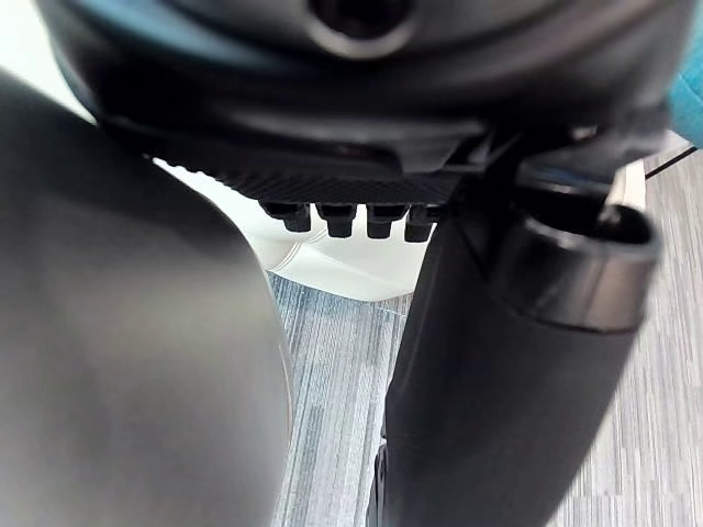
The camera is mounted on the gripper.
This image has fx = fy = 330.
Query: Checking: how far is pixel (163, 401) from my camera right now, in millimetres? Number only.
Result: 69
Query: pixel (237, 272) or pixel (624, 36) nearer to camera
Result: pixel (624, 36)
Query: Give an estimate of the distance between pixel (406, 137) and pixel (624, 36). In millimetres, please. Number only.
Result: 31
Query: What is the distance between the camera and pixel (152, 212), in millimetres? Number only.
Result: 67
Query: Tell me whether pixel (111, 294) is closer to the camera than pixel (309, 348). True or false?
Result: True.
Query: Estimate the distance that separates pixel (309, 348) and pixel (163, 401). In millimetres, please. Number only.
Result: 584
